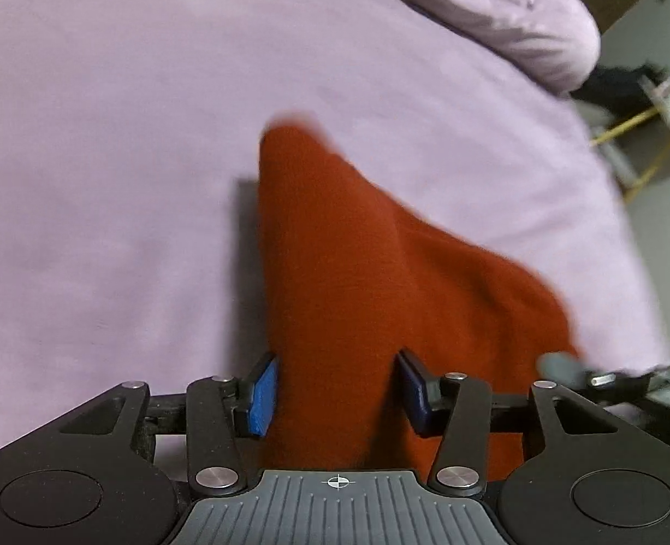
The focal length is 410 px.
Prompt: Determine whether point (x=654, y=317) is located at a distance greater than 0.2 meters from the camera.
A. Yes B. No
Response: A. Yes

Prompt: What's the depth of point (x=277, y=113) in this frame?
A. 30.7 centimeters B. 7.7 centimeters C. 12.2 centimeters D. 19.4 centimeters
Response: A. 30.7 centimeters

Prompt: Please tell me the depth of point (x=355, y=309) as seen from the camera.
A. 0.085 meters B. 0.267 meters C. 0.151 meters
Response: C. 0.151 meters

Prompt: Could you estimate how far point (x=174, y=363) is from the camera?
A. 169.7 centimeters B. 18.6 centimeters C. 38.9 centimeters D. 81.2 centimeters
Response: B. 18.6 centimeters

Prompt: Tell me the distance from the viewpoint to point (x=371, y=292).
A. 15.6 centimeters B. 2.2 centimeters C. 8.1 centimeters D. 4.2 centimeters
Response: A. 15.6 centimeters

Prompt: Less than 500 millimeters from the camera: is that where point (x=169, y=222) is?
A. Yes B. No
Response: A. Yes

